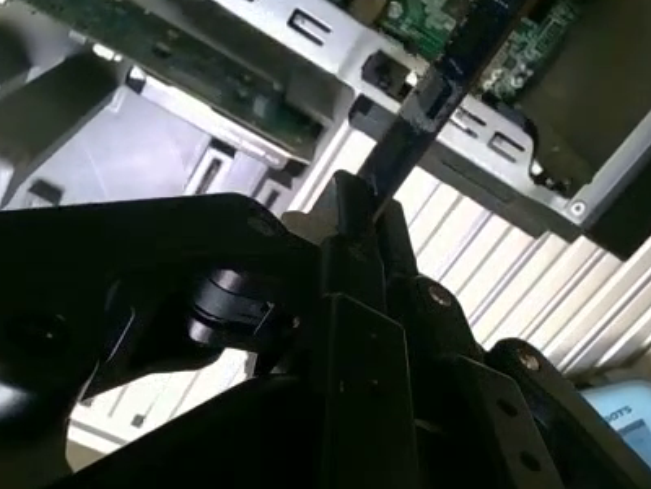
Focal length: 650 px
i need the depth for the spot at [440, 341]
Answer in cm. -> From the lens, the spot at [440, 341] is about 10.6 cm away.
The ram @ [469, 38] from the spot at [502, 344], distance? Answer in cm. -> As the crow flies, the ram @ [469, 38] to the spot at [502, 344] is 6.4 cm.
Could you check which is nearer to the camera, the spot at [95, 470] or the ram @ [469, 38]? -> For the spot at [95, 470] versus the ram @ [469, 38], closer to the camera is the spot at [95, 470].
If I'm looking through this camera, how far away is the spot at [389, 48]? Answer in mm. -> Along the camera's viewing axis, the spot at [389, 48] is 179 mm out.
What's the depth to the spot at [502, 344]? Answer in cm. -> From where the picture was taken, the spot at [502, 344] is about 11.3 cm away.
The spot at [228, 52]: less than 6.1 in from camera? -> No
